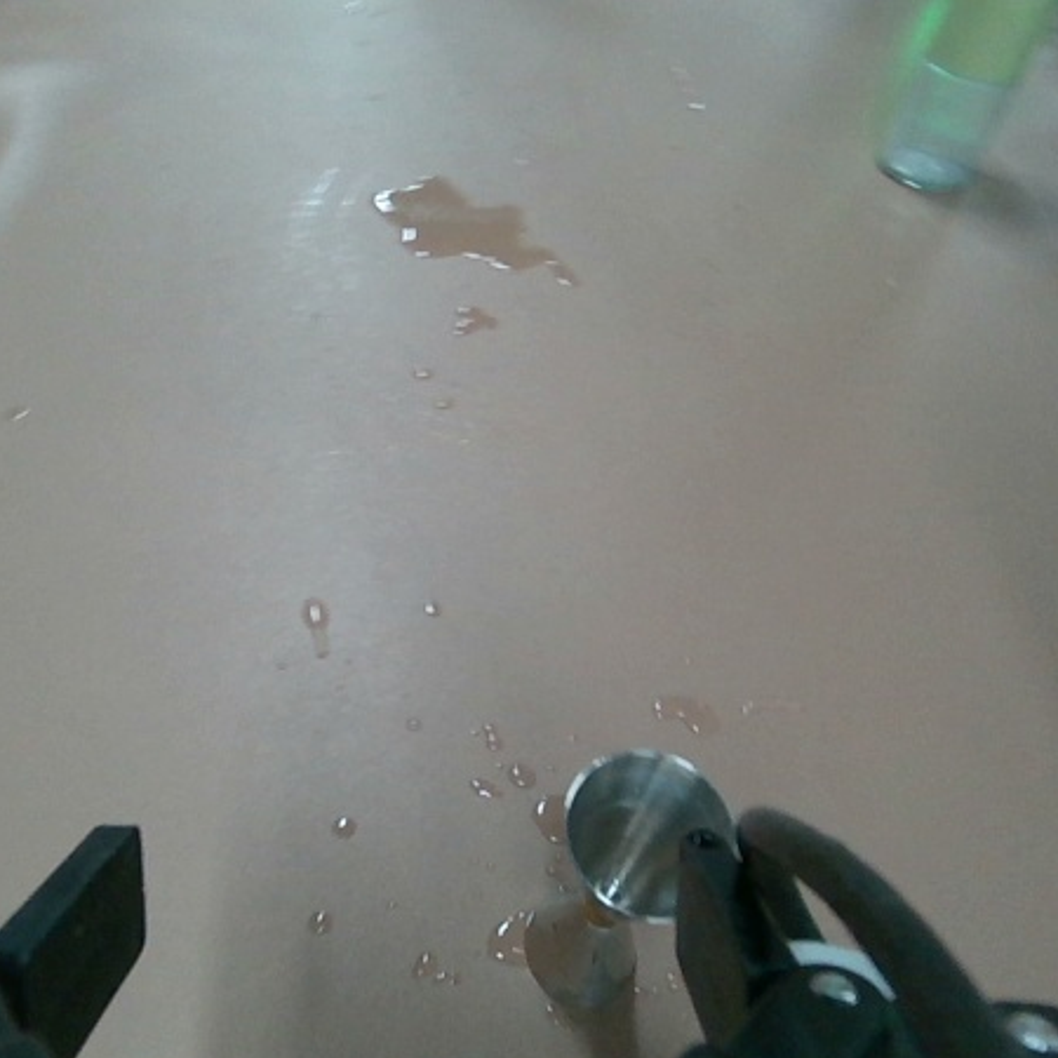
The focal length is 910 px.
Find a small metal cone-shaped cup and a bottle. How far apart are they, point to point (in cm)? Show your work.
Small metal cone-shaped cup: at (631, 807), depth: about 26.3 cm
Bottle: at (1002, 5), depth: about 60.8 cm
Difference across the image: about 53.6 cm
Depth difference = 60.8 - 26.3 = 34.5 cm
Straight-line distance = sqrt(difference across the image^2 + depth difference^2) = sqrt(53.6^2 + 34.5^2) = 63.7 cm
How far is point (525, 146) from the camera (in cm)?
71.1
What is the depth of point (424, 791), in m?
0.375
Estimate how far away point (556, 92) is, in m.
0.772
